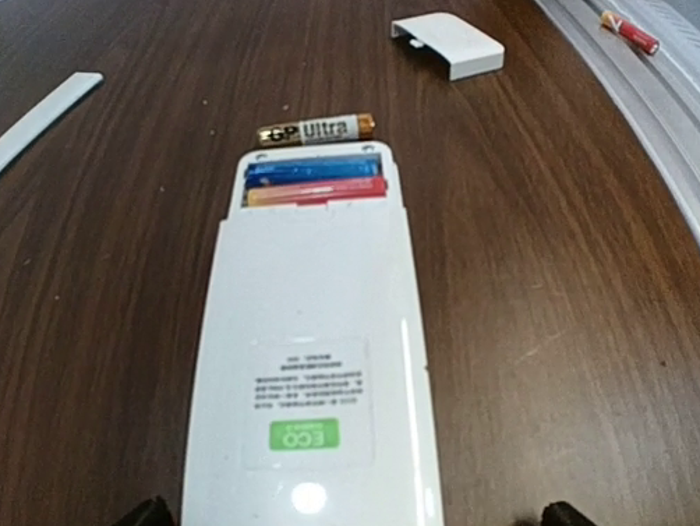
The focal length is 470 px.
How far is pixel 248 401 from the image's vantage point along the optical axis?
3.92 inches

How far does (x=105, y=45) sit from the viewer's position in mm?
274

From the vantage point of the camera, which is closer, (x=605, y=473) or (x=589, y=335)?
(x=605, y=473)

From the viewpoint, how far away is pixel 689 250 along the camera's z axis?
138 mm

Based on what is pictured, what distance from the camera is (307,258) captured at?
4.85 inches

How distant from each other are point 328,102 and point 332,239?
95mm

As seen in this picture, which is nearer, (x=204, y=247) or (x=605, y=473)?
(x=605, y=473)

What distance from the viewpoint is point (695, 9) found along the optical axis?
0.284m

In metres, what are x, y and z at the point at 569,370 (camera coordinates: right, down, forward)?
(0.060, 0.029, 0.116)

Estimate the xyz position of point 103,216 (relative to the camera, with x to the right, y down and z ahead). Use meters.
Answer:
(-0.095, -0.019, 0.164)

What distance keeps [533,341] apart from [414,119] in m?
0.105

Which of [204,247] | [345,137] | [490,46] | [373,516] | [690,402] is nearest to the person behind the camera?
[373,516]

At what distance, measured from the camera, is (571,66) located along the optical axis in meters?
0.214

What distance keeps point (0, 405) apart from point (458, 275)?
5.99 inches

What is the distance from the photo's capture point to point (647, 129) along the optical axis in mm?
180

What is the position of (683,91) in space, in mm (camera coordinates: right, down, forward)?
(181, -96, 201)

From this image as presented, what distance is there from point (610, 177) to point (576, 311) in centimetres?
6.7

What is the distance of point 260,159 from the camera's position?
154 mm

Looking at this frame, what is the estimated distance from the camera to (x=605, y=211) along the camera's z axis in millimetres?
151

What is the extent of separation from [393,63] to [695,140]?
0.151m

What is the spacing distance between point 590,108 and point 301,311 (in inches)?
6.56

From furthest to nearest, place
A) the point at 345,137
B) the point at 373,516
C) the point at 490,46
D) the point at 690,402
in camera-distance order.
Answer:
1. the point at 490,46
2. the point at 345,137
3. the point at 690,402
4. the point at 373,516

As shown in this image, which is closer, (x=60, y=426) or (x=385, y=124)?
(x=60, y=426)
